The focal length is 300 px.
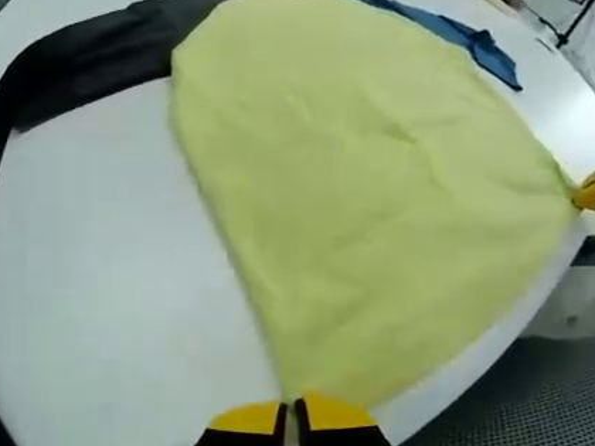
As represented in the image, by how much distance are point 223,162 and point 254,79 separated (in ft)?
0.25

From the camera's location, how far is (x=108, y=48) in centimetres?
18.5

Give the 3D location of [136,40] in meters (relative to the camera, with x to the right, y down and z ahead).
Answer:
(-0.133, -0.164, 0.197)

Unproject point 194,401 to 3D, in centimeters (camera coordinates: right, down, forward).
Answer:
(-4.4, 7.6, 10.7)

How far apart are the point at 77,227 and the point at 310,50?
0.712ft

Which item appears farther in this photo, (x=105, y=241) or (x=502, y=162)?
(x=502, y=162)

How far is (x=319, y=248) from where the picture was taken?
14.8cm

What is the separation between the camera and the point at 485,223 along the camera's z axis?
0.18m

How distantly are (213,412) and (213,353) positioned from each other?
2.7cm

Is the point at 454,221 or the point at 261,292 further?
the point at 454,221

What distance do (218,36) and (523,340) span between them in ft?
1.08

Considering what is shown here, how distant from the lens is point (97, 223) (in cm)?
13.3

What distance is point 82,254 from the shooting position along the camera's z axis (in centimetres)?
12.5

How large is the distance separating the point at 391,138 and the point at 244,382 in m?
0.17

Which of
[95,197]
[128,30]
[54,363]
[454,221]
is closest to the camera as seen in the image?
[54,363]

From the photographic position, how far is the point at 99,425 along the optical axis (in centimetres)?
9.1

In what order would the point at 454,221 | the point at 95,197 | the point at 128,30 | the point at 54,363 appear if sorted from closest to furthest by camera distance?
1. the point at 54,363
2. the point at 95,197
3. the point at 454,221
4. the point at 128,30

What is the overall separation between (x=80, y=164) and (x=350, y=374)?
19.1 cm

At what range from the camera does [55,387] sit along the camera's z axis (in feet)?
0.30

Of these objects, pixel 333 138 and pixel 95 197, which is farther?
pixel 333 138

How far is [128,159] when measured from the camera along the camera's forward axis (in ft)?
0.50

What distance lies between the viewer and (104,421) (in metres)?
0.09

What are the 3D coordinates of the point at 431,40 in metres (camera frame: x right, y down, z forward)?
(0.166, -0.234, 0.298)
